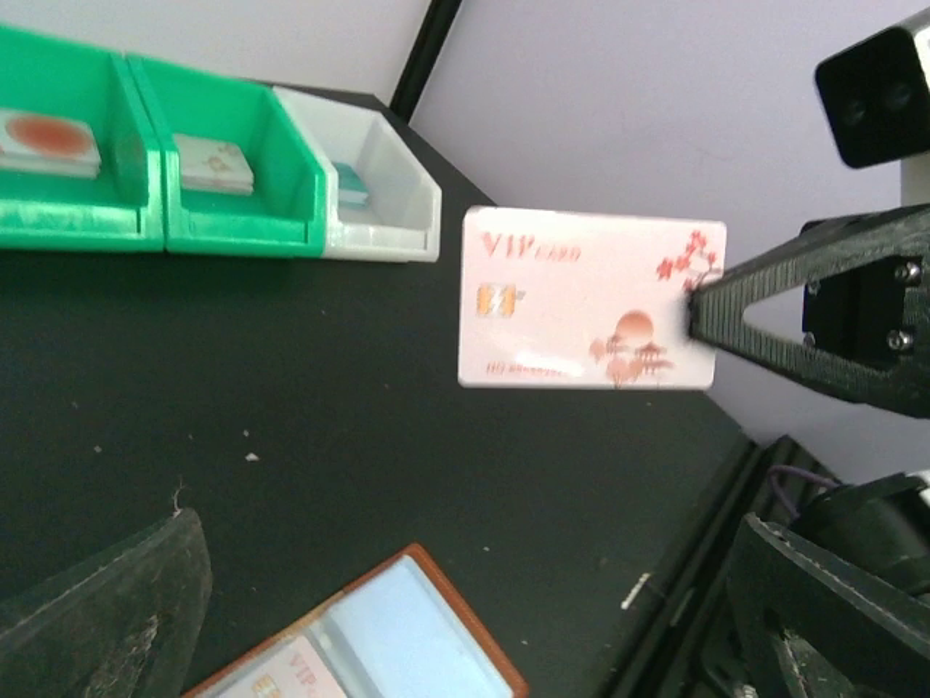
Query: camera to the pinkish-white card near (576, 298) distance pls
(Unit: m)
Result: 0.179
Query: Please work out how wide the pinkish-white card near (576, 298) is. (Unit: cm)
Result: 7.3
